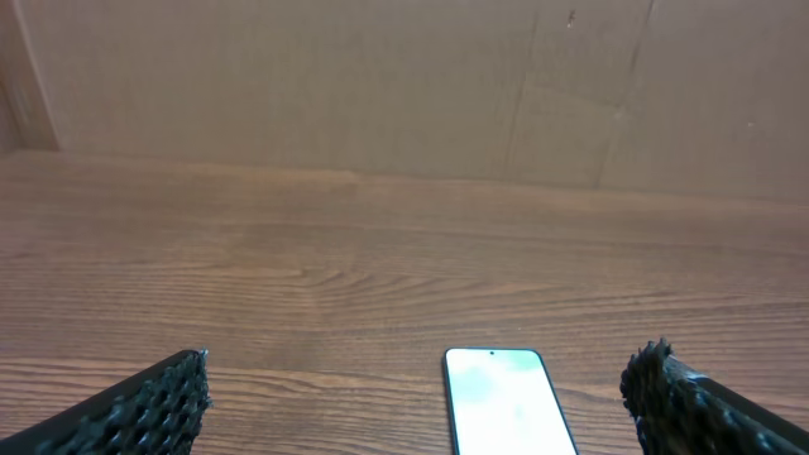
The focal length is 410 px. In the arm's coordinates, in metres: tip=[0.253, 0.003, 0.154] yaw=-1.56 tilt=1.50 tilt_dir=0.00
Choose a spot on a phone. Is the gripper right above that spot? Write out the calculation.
Phone: pixel (507, 398)
Going straight down, the gripper lands: below the image
Offset right in the image ≈ 0.087 m
Offset up in the image ≈ 0.124 m
Image right, in the arm's axes = (cos(yaw), sin(yaw)) = (cos(-1.56), sin(-1.56)) = (0.011, -1.000)
Image up, in the arm's axes = (-sin(yaw), cos(yaw)) = (1.000, 0.011)
Move = offset right × image right + offset up × image up = 0.087 × (0.011, -1.000) + 0.124 × (1.000, 0.011) = (0.125, -0.086) m
Goal = tip + move = (0.253, 0.003) + (0.125, -0.086) = (0.378, -0.083) m
Distance to move = √(0.125² + (-0.086)²) = 0.152 m
Lined up (within 0.02 m)? 0.152 ≥ 0.02, so no
